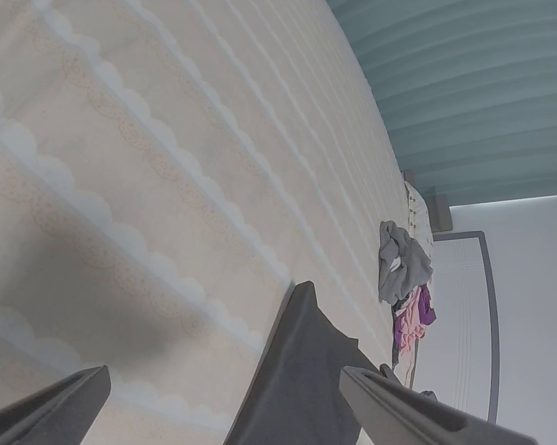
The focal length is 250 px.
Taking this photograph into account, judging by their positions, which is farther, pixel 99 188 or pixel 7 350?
pixel 99 188

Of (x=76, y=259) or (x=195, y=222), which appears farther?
(x=195, y=222)

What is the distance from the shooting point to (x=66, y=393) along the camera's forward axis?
4.9cm

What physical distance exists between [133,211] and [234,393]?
0.548 ft

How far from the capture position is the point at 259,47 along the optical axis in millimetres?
306

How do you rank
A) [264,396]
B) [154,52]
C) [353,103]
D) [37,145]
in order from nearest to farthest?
[37,145] → [154,52] → [264,396] → [353,103]

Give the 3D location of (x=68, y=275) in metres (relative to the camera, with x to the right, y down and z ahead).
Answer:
(-0.106, 0.025, 0.099)

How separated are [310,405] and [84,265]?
11.07 inches

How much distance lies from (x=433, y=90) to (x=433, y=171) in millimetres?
586

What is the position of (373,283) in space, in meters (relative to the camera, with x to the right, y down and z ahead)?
(0.221, 0.134, 0.566)

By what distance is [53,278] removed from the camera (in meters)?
0.092

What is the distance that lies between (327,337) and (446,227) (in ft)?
5.680

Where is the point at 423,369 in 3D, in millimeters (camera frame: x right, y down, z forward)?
(772, 711, 1101)

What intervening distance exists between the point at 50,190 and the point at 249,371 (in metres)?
0.205

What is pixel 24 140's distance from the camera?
8.7 cm

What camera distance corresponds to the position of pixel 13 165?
0.267ft

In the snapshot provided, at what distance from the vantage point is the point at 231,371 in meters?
0.181

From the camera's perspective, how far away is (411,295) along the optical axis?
2.527ft

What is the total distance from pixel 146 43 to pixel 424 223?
55.96 inches

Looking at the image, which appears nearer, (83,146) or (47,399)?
(47,399)

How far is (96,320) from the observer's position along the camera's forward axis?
0.106m

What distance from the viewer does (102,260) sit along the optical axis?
0.116 meters

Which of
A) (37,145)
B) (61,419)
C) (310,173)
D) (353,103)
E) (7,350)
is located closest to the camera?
(61,419)
